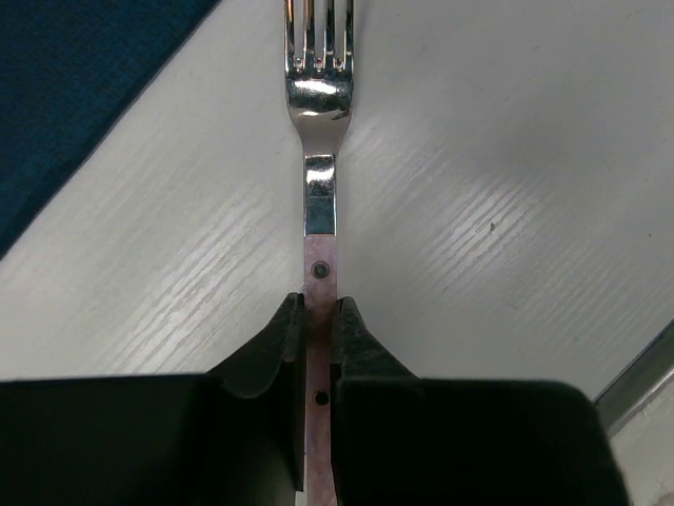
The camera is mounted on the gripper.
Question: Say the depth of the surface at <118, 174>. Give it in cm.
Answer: 15.1 cm

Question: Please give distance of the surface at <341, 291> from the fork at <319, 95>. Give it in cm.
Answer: 7.0 cm

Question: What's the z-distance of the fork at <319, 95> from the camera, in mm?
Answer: 141 mm

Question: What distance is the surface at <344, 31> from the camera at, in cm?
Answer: 14.0 cm

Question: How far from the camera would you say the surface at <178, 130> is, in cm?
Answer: 15.0 cm

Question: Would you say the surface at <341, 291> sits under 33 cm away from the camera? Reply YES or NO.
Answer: YES

